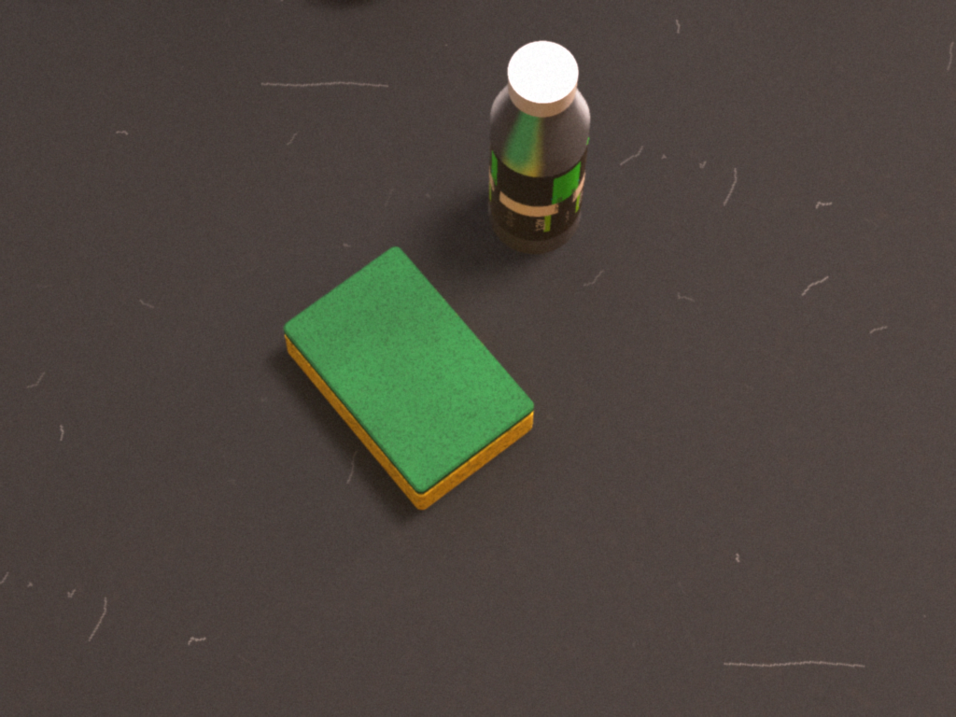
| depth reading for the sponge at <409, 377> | 1.045 meters |
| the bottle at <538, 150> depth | 1.006 meters |
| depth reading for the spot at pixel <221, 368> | 1.078 meters |
